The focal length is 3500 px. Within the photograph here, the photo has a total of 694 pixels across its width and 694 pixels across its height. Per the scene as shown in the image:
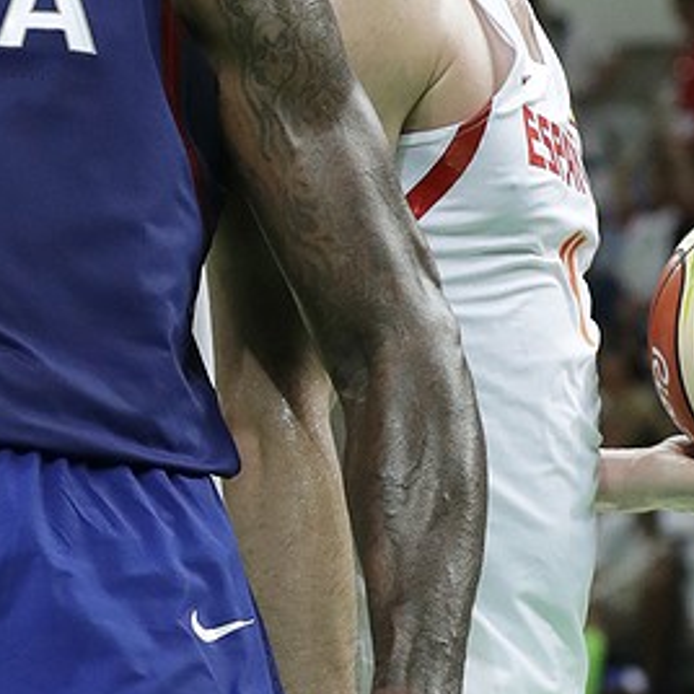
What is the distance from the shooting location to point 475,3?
13.1 ft

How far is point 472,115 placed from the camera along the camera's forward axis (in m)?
3.92

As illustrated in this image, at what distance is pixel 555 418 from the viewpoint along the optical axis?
12.9ft

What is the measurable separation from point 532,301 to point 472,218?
12 centimetres

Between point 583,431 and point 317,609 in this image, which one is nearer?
point 317,609

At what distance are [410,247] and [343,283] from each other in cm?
8

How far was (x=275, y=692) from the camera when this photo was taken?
9.79 feet

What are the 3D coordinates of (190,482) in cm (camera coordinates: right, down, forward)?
(-13, 12, 301)

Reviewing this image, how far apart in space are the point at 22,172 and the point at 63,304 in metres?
0.12

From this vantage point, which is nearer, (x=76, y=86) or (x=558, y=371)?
(x=76, y=86)

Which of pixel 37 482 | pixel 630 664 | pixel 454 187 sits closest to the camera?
pixel 37 482

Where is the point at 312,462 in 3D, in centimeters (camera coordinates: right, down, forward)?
(-4, 12, 351)

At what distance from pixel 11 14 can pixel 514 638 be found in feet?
3.77

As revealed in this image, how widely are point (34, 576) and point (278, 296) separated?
78cm

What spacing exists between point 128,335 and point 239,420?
0.60 meters

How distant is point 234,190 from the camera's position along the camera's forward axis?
10.5ft

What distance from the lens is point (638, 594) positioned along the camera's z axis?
1088 cm

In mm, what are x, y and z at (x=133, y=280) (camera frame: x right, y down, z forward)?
(-182, -56, 2982)

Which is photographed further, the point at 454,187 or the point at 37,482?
the point at 454,187

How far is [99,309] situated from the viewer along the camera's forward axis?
2.96 meters

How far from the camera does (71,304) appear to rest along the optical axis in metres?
2.95

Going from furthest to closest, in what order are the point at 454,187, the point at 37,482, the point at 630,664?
the point at 630,664 > the point at 454,187 > the point at 37,482

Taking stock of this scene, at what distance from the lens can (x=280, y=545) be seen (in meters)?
3.43
